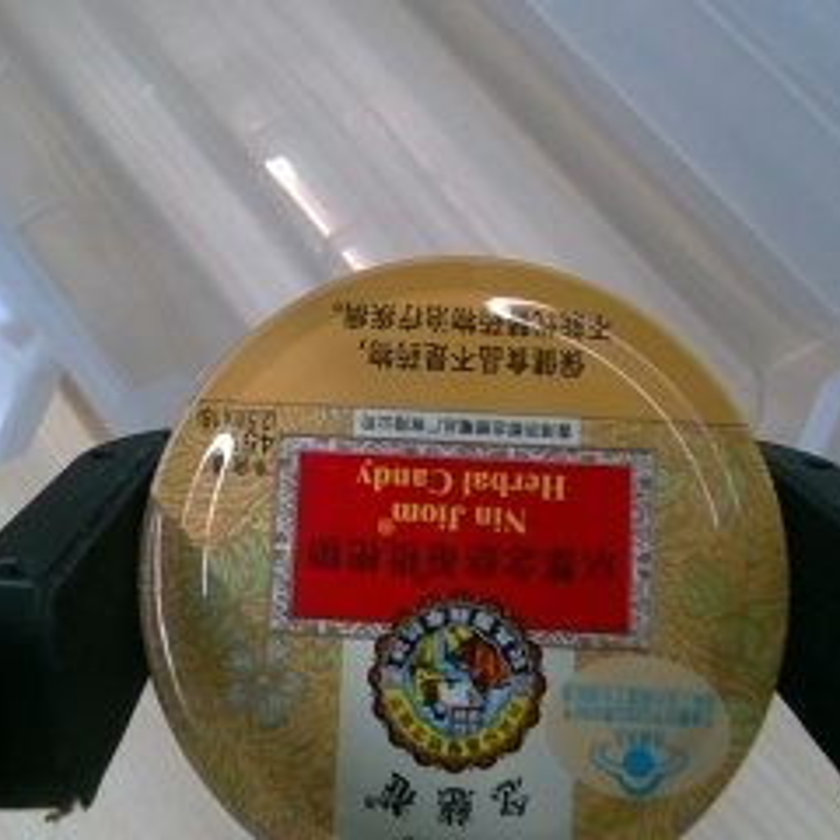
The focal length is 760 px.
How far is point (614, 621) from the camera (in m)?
0.069
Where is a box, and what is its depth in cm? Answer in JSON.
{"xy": [806, 166], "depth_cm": 29.0}
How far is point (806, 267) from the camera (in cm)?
27.8
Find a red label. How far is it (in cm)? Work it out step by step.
Location: (418, 526)
Edge pixels: (296, 536), (632, 549)
Size in the image = √((632 - 296)² + (549 - 536)²) = 336 px
True size ≈ 3.1 cm
Depth = focal length × true size / size in the image = 760 × 3.1 / 336 = 7.0 cm
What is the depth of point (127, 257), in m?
0.264
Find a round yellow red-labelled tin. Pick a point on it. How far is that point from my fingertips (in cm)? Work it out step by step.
Where the fingertips would meet: at (429, 463), depth ≈ 11.2 cm
Round yellow red-labelled tin: at (467, 582), depth ≈ 7.0 cm
Forward = object depth - fingertip depth = 7.0 - 11.2 = -4.2 cm
Right of the fingertips ≈ 0.0 cm
Down from the fingertips ≈ 0.8 cm
Distance = √(forward² + right² + down²) = √((-4.2)² + 0.0² + 0.8²) = 4.3 cm
